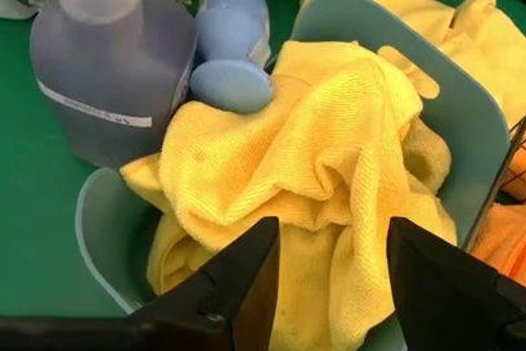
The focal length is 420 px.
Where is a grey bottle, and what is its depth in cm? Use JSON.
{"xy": [112, 32], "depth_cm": 21.1}
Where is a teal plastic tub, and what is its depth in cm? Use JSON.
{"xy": [340, 17], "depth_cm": 32.5}
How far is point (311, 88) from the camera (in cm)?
26.9
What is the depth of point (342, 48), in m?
0.310
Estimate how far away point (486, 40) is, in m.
0.467
